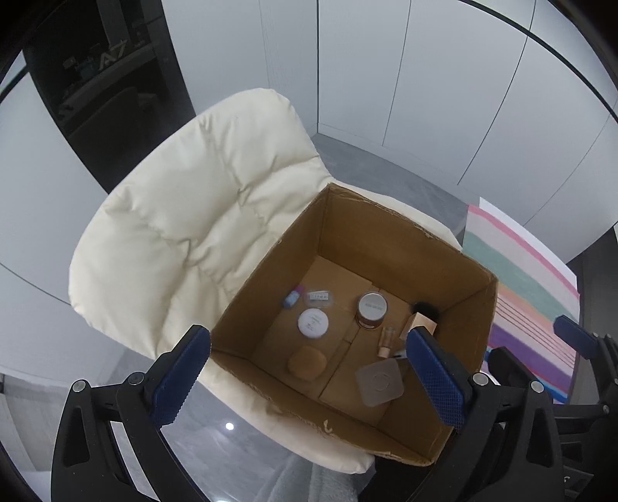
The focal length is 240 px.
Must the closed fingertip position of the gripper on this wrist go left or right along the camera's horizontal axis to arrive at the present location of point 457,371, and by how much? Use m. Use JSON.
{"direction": "right", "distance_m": 0.058}

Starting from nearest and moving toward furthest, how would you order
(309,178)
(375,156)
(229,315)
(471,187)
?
(229,315)
(309,178)
(471,187)
(375,156)

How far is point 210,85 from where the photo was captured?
57.2cm

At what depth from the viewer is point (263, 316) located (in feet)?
1.221

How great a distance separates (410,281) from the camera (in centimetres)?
40.3

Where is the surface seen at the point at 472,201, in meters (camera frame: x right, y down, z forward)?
(0.919, -0.336, 1.058)

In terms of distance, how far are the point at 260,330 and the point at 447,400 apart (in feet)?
1.178

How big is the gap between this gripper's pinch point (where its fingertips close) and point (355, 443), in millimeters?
167

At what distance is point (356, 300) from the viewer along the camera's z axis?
46.6cm

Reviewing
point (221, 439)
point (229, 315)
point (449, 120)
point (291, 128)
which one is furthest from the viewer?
point (449, 120)

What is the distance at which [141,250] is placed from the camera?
275mm

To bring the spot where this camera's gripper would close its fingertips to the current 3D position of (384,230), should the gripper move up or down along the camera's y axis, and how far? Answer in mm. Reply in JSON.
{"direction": "up", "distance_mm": 81}

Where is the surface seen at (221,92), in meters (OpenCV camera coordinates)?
(-0.299, -0.589, 0.630)

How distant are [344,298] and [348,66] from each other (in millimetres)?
1110

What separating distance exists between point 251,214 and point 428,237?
323 mm

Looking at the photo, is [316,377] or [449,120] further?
[449,120]

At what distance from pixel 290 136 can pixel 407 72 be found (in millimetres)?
838

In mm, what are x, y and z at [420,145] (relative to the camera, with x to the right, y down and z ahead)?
(582, -603, 1020)

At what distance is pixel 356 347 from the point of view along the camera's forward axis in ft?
1.407

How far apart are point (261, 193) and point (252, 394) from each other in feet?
1.173

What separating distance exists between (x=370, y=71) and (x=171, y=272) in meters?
1.163

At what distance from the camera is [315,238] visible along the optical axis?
1.392ft

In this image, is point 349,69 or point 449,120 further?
point 349,69

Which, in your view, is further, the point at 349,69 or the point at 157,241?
the point at 349,69

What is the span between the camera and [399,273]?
1.322 feet

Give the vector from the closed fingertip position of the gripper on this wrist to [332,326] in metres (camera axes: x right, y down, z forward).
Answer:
(0.049, 0.090, 0.314)

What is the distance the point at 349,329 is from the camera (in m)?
0.444
